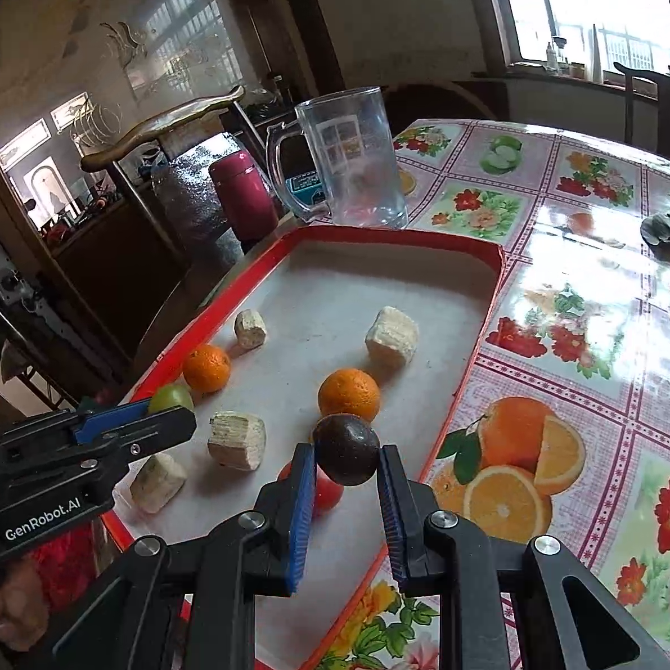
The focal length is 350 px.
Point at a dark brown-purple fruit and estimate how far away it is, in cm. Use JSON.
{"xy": [347, 450], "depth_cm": 12.1}
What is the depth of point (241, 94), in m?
0.652
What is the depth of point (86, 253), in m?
0.838
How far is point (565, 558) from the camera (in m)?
0.056
